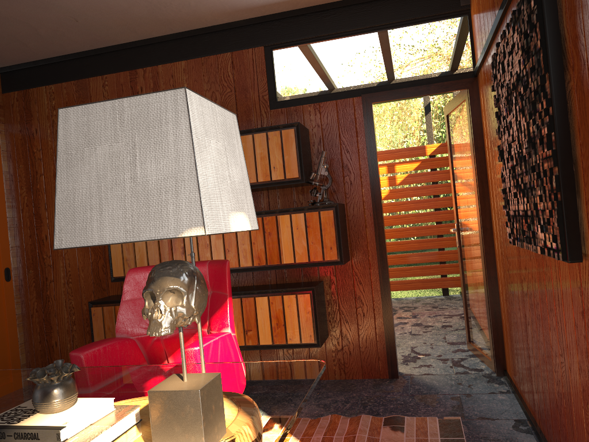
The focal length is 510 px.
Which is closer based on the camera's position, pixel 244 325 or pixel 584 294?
pixel 584 294

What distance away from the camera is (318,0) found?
3.43 meters

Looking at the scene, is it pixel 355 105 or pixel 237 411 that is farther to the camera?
pixel 355 105

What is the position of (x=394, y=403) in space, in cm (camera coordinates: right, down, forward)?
(59, 107, 298)

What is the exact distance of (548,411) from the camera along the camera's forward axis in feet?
7.13

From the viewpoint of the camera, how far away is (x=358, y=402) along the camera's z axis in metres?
3.05

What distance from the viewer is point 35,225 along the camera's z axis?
13.4 feet

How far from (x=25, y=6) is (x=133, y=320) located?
2072 mm

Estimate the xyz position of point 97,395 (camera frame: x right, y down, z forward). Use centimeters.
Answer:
(-60, 53, 156)

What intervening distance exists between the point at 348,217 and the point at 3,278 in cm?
272

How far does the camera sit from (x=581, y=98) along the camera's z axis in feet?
4.56

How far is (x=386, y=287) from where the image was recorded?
3.43m

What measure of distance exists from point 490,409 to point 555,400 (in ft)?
2.61

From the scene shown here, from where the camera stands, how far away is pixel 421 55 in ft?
11.1

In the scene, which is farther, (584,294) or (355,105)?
(355,105)

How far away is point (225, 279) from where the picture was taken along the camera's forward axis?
2.42 meters

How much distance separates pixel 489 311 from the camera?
3353mm

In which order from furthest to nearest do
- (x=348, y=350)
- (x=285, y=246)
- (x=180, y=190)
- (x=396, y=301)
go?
(x=396, y=301), (x=348, y=350), (x=285, y=246), (x=180, y=190)

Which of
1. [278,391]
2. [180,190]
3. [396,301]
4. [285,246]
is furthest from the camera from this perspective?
[396,301]

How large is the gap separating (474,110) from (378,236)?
102cm

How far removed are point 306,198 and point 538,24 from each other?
2.19 meters

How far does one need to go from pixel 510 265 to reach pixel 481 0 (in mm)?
1474

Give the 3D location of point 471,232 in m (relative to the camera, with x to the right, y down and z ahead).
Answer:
(1.25, 0.08, 3.61)
